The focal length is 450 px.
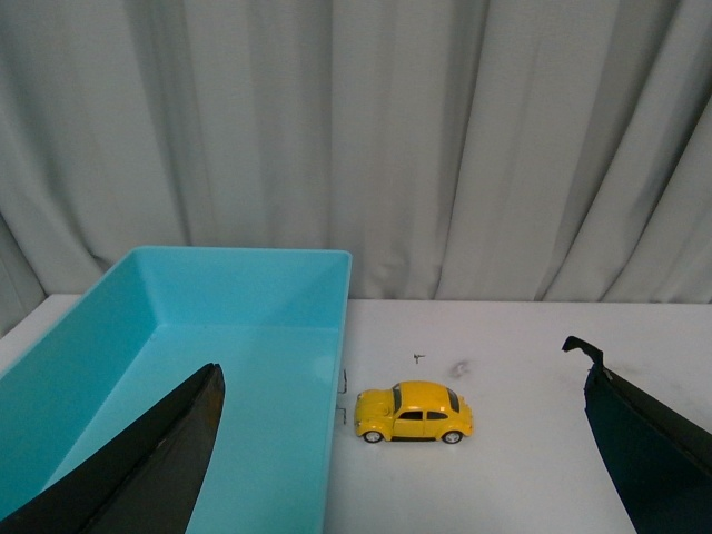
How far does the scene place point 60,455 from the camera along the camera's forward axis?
0.362 meters

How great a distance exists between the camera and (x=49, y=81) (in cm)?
42.5

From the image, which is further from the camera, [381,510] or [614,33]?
[614,33]

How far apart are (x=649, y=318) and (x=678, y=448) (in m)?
0.576

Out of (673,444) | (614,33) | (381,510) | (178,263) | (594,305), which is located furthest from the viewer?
(594,305)

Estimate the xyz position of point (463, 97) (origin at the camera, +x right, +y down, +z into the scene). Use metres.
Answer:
(0.107, -0.175, 0.438)

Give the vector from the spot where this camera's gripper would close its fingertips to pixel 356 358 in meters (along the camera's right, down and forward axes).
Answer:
(-0.008, 0.071, 0.381)

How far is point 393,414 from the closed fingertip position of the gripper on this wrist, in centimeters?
29.2

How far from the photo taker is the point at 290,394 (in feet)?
1.411

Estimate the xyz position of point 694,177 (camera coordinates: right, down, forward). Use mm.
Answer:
(354, -100, 459)

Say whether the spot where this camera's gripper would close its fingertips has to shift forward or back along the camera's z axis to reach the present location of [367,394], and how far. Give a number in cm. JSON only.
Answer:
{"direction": "forward", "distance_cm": 30.1}

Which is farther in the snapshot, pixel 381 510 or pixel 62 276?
pixel 62 276

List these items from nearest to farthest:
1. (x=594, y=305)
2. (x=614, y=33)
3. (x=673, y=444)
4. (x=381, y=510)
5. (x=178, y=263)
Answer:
(x=673, y=444)
(x=381, y=510)
(x=614, y=33)
(x=178, y=263)
(x=594, y=305)

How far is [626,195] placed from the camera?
47.7 cm

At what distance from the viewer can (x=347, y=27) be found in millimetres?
381

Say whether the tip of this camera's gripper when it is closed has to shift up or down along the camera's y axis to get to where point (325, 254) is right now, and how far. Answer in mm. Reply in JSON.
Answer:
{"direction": "up", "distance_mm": 42}

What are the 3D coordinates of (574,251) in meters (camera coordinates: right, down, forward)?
(0.261, -0.026, 0.527)

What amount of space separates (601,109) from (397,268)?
27.2 centimetres

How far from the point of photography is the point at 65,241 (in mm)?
522

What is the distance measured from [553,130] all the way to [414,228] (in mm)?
172

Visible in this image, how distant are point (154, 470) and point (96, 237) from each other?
1.762 ft

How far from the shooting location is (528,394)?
17.45 inches

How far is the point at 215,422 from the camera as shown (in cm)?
9.6

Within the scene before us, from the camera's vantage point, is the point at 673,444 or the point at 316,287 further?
the point at 316,287

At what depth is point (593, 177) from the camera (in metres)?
0.481

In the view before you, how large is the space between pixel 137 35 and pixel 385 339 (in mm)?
386

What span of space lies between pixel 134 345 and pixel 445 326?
0.350 metres
